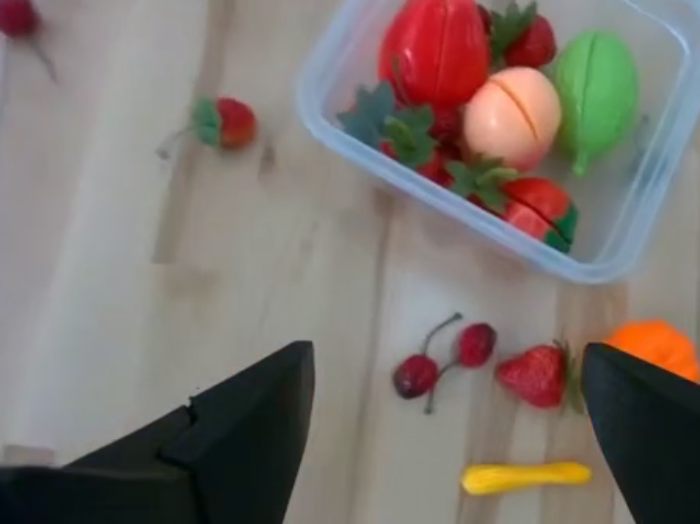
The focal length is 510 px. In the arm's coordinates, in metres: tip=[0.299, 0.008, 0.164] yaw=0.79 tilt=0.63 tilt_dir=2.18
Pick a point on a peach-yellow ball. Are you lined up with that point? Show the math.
Peach-yellow ball: pixel (514, 107)
Where the gripper would land if it went straight down: (385, 393)
Offset right in the picture ≈ 0.056 m
Offset up in the picture ≈ 0.131 m
Picture right, in the arm's axes = (cos(yaw), sin(yaw)) = (cos(0.79), sin(0.79)) = (0.704, 0.710)
Picture up, in the arm's axes = (-sin(yaw), cos(yaw)) = (-0.710, 0.704)
Move = offset right × picture right + offset up × picture up = 0.056 × (0.704, 0.710) + 0.131 × (-0.710, 0.704) = (-0.054, 0.132) m
Target = tip + move = (0.299, 0.008) + (-0.054, 0.132) = (0.245, 0.140) m
Distance to move = √((-0.054)² + 0.132²) = 0.143 m
Lined up (within 0.02 m)? 0.143 ≥ 0.02, so no
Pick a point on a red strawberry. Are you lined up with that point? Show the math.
Red strawberry: pixel (531, 374)
Where the gripper would land if it went straight down: (385, 393)
Offset right in the picture ≈ 0.071 m
Offset up in the picture ≈ 0.009 m
Picture right, in the arm's axes = (cos(yaw), sin(yaw)) = (cos(0.79), sin(0.79)) = (0.704, 0.710)
Picture up, in the arm's axes = (-sin(yaw), cos(yaw)) = (-0.710, 0.704)
Move = offset right × picture right + offset up × picture up = 0.071 × (0.704, 0.710) + 0.009 × (-0.710, 0.704) = (0.044, 0.057) m
Target = tip + move = (0.299, 0.008) + (0.044, 0.057) = (0.343, 0.065) m
Distance to move = √(0.044² + 0.057²) = 0.072 m
Lined up (within 0.02 m)? 0.072 ≥ 0.02, so no
